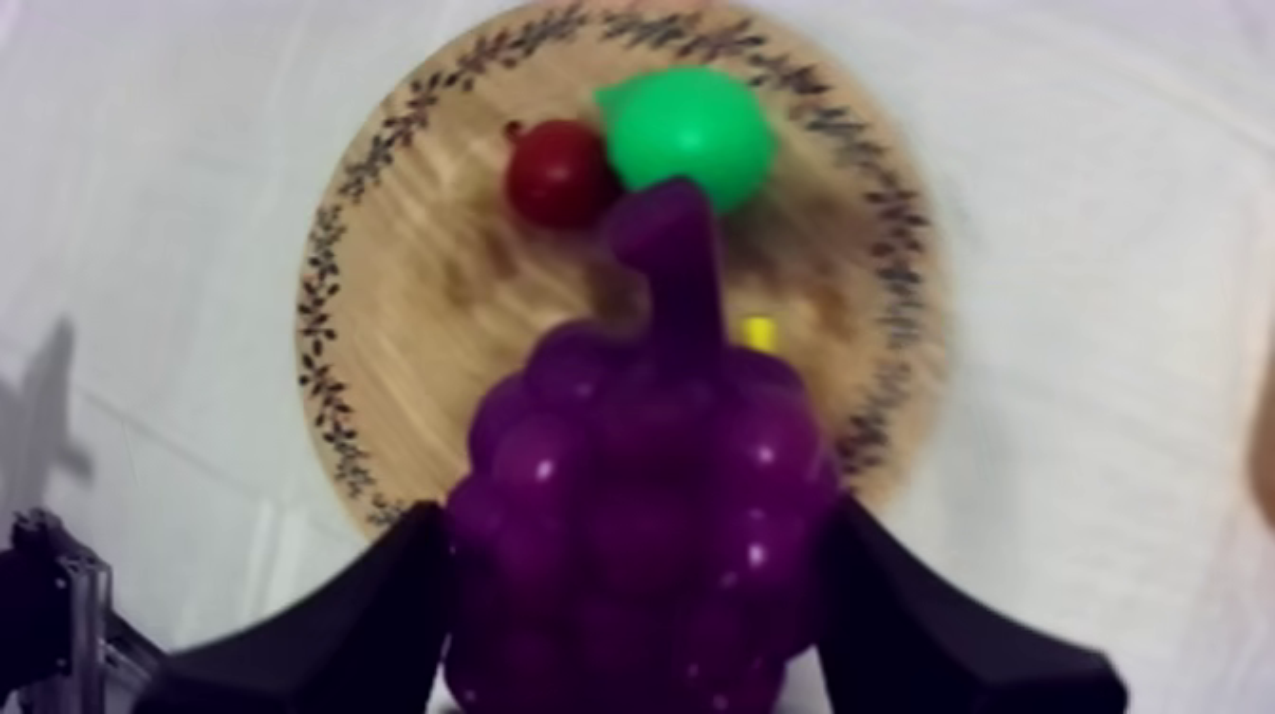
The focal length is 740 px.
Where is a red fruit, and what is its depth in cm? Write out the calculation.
Position in the image: (560, 177)
Endpoints: (539, 124), (577, 229)
Size in the image = sqrt((577 - 539)**2 + (229 - 124)**2) = 112 px
Physical size ~ 4.7 cm
Distance from the camera = focal length * physical size / size in the image = 740 * 4.7 / 112 = 31.1 cm
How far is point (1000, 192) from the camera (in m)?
0.30
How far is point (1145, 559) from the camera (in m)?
0.28
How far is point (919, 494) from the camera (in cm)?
30.3
